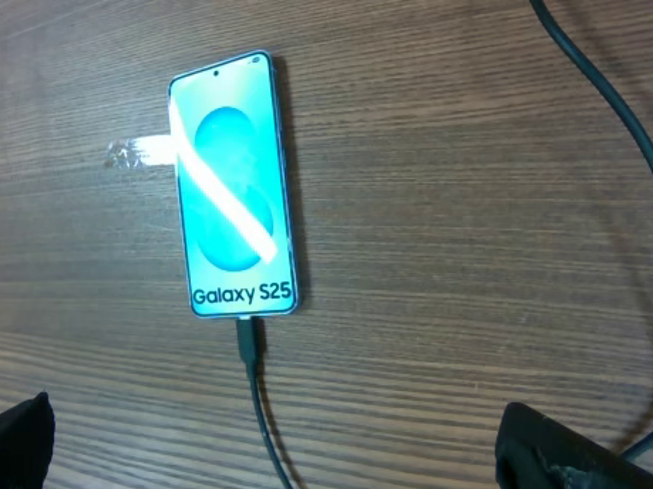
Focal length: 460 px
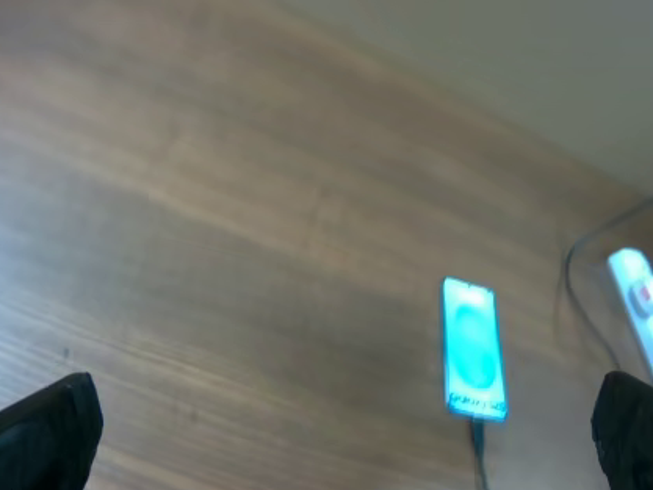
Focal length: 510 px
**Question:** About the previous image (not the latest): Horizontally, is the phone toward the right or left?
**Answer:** Left

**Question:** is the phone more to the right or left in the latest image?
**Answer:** Right

